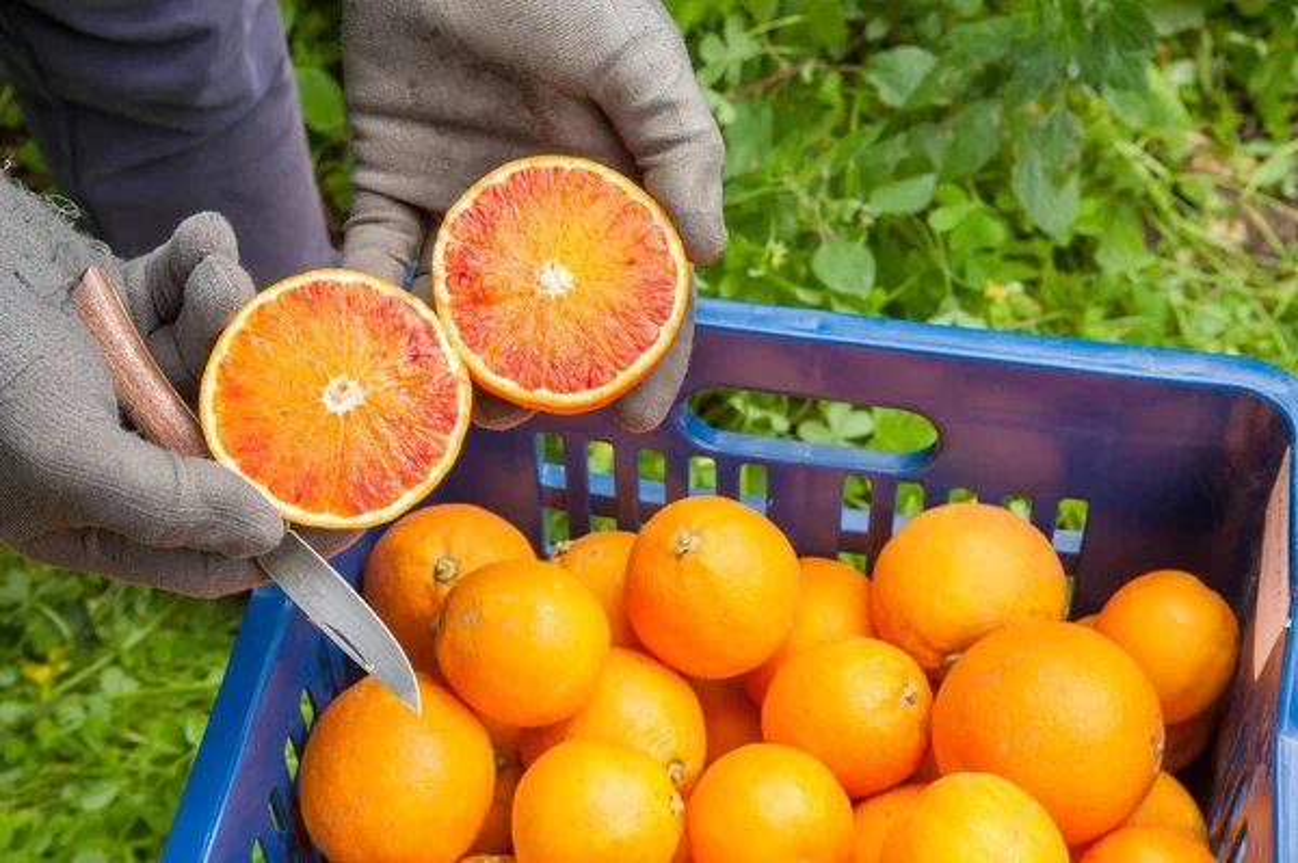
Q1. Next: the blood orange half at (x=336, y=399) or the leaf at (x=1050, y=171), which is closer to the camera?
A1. The blood orange half

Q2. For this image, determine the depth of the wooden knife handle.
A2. 66.0 centimetres

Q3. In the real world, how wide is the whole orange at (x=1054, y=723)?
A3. 6.9 centimetres

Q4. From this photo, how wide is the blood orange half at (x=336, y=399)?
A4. 8.0 centimetres

